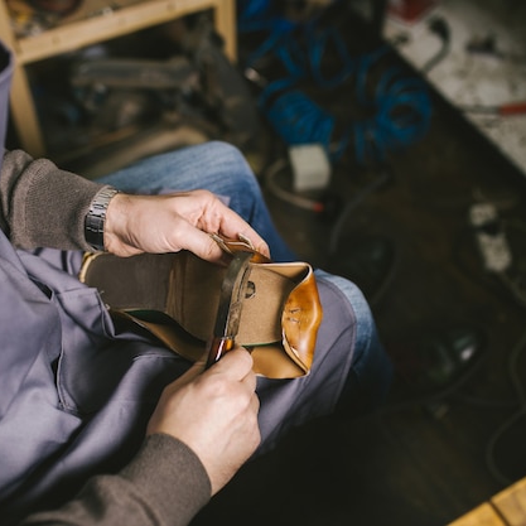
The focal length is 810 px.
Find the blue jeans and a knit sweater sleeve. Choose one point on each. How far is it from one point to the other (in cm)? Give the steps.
Blue jeans: at (252, 210), depth ~ 96.1 cm
Knit sweater sleeve: at (42, 203), depth ~ 81.1 cm
Offset in the image plane ~ 21.4 cm
Depth offset = 96.1 - 81.1 = 15.0 cm
Straight-line distance = sqrt(offset in the image plane**2 + depth offset**2) = sqrt(21.4**2 + 15.0**2) = 26.1 cm
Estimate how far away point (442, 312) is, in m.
1.30
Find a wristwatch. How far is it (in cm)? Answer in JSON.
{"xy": [97, 217], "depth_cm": 81.2}
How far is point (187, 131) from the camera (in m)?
1.36
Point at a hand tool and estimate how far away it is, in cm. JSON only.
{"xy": [230, 307], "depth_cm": 75.7}
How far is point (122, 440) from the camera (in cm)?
75.0
